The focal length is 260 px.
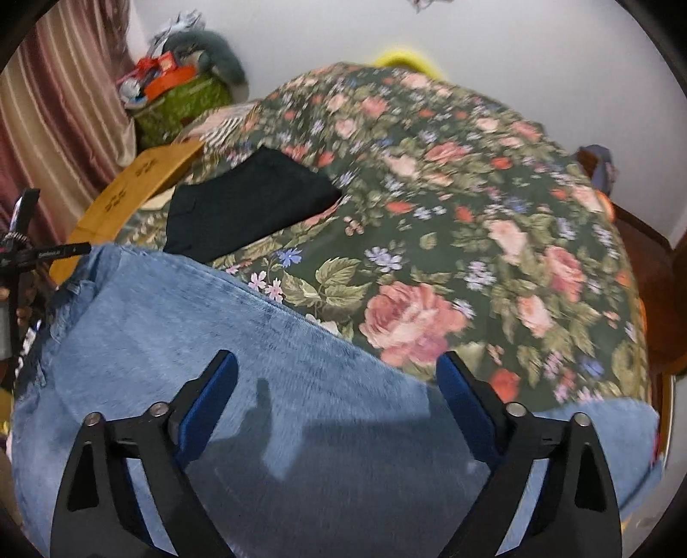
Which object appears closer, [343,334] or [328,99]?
[343,334]

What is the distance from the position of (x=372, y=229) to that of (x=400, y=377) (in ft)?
0.40

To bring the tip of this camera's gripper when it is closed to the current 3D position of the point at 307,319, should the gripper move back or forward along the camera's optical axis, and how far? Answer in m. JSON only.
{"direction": "forward", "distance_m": 0.033}

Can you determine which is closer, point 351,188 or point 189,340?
point 189,340

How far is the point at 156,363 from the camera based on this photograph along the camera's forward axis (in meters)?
0.15

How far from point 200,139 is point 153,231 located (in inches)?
19.26

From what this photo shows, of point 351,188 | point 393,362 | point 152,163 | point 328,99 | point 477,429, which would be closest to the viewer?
point 477,429

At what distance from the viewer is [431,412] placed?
0.13 metres

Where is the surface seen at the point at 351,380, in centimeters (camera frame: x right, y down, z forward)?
(0.8, 5.4, 14.3)

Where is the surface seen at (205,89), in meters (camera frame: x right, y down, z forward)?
(-0.714, -1.076, 1.025)

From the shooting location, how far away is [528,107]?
2.544ft

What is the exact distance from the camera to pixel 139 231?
1.077 feet

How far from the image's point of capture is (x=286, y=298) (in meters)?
0.17

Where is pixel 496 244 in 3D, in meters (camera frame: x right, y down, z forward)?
(0.136, -0.034, 0.194)

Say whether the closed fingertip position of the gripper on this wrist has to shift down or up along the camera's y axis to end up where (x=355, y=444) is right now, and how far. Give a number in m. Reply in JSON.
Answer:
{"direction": "down", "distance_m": 0.050}

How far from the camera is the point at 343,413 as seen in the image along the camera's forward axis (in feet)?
0.44

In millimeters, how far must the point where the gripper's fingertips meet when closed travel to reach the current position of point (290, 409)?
44

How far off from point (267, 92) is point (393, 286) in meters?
1.56

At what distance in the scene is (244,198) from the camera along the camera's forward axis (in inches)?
12.83

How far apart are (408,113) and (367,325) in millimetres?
377

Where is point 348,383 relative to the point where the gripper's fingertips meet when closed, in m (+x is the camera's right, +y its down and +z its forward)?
(0.006, 0.019, 0.013)

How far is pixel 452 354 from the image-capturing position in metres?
0.10

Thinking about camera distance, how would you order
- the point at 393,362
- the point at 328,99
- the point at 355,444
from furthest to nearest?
the point at 328,99 → the point at 393,362 → the point at 355,444

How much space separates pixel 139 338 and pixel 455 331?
0.741 ft

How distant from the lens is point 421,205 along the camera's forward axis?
22.4 centimetres

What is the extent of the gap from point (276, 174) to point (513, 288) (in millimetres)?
326
